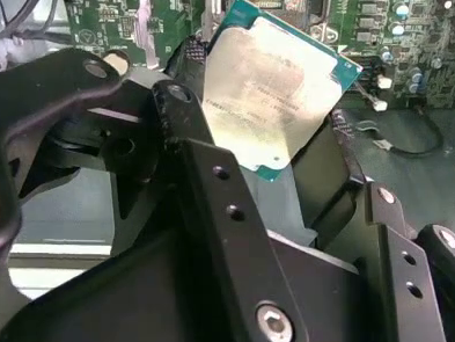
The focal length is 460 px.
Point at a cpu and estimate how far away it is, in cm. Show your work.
Location: (268, 97)
Edges: (207, 60), (319, 126)
Span in pixels = √((319 − 207)² + (126 − 60)²) = 130 px
True span ≈ 4.2 cm
Distance from the camera = focal length × true span / span in pixels = 460 × 4.2 / 130 = 14.9 cm
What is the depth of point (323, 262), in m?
0.089
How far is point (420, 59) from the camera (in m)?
0.342
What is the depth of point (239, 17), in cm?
13.2
